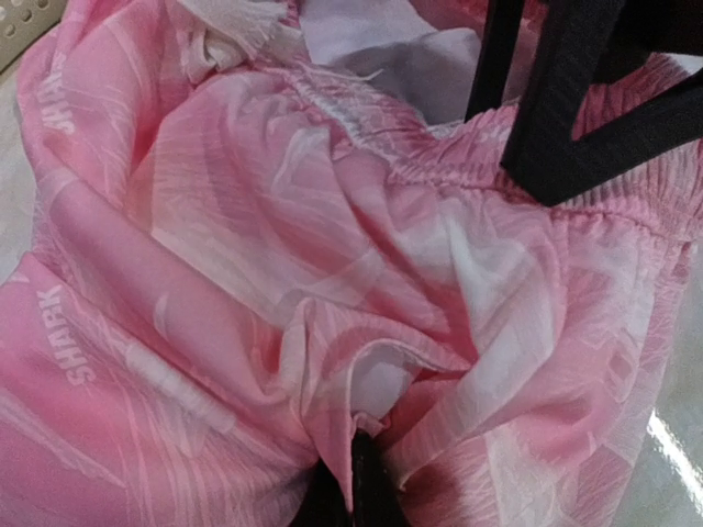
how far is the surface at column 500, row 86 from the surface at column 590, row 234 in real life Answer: 6.3 cm
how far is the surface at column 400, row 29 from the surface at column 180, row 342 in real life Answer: 17.6 cm
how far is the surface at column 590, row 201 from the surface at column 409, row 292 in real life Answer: 4.5 cm
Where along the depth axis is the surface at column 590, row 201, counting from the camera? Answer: 6.9 cm
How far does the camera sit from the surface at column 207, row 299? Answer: 7.5 cm
